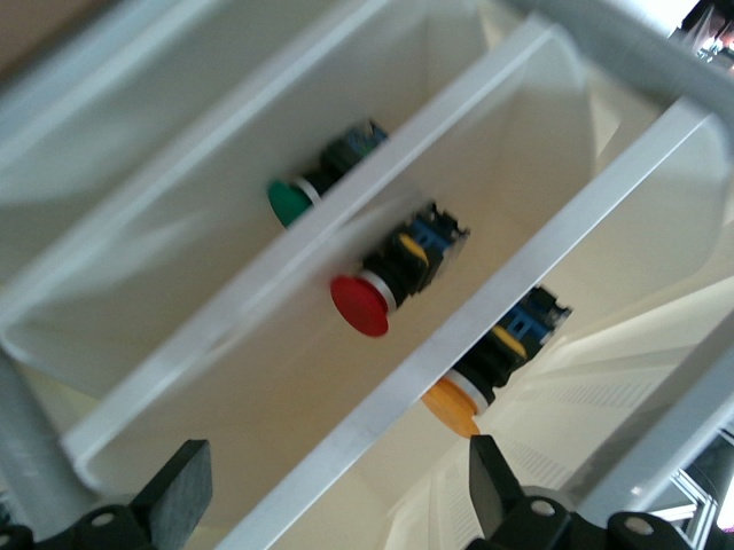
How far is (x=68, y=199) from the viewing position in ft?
0.726

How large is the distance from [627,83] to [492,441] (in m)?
0.161

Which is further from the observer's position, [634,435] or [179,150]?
[179,150]

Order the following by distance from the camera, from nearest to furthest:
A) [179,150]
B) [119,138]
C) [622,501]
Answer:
[622,501] → [179,150] → [119,138]

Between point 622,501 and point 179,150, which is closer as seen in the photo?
point 622,501

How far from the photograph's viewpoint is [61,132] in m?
0.209

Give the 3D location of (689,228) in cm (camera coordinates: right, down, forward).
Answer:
(16.0, -2.6, 22.0)

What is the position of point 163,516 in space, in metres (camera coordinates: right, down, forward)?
(-0.055, 0.063, 0.118)

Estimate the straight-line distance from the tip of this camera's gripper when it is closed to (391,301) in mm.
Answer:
75

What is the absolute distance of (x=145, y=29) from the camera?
0.209m

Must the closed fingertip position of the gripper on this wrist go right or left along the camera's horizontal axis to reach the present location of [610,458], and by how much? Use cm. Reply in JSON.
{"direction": "right", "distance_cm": 9.7}

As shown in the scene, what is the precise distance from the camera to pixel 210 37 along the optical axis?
220mm

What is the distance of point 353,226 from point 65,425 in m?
0.140

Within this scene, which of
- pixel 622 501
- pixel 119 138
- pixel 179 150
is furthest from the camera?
pixel 119 138

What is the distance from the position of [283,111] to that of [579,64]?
0.135 metres

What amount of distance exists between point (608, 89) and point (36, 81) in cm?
25.9

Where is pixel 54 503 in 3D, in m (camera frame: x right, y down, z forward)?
(-0.109, 0.077, 0.153)

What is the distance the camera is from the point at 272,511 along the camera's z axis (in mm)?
140

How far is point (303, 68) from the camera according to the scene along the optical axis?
0.664 feet

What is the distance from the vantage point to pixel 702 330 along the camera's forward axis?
0.195 meters

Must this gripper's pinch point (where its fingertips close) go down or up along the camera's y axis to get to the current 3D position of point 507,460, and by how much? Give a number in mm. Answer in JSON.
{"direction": "down", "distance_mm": 37}

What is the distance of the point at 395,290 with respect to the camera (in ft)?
0.705

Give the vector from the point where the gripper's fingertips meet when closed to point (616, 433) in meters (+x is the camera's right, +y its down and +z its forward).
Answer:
(0.105, -0.003, 0.006)

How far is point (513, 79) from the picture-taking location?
7.75 inches

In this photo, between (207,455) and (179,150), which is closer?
(207,455)

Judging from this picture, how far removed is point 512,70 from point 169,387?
18.7cm

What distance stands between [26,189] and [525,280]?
9.12 inches
